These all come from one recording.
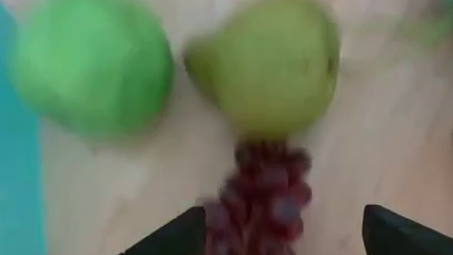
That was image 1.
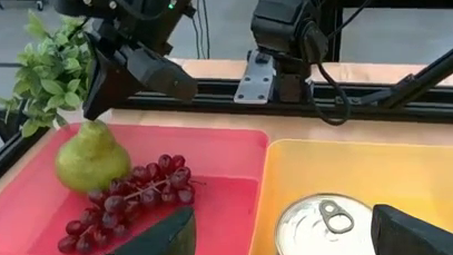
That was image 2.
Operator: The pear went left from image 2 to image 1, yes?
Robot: no
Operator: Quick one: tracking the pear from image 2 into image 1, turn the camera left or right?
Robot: right
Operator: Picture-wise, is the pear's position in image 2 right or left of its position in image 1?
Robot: left
